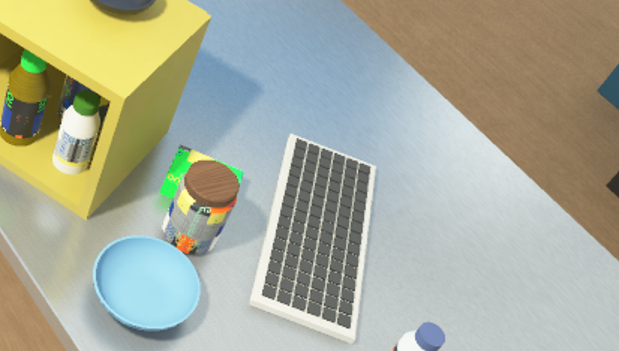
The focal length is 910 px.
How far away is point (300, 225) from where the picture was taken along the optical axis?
1181mm

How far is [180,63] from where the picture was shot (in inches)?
42.35

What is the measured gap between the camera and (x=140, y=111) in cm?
102.6

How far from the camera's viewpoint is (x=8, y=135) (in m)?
1.08

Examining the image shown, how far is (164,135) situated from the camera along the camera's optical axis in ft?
3.99

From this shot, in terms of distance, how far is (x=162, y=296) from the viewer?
1045 millimetres

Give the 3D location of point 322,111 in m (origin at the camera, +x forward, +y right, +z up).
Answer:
(1.376, 0.020, 0.095)

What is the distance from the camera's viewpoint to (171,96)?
1129 millimetres

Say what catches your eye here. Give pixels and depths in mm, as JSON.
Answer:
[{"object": "bowl", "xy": [146, 282], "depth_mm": 1049}, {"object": "keyboard", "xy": [316, 240], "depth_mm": 1179}]

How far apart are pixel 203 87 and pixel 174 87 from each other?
0.20m

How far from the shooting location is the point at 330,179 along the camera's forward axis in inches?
49.61

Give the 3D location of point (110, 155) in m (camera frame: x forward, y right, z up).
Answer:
(1.012, -0.223, 0.022)
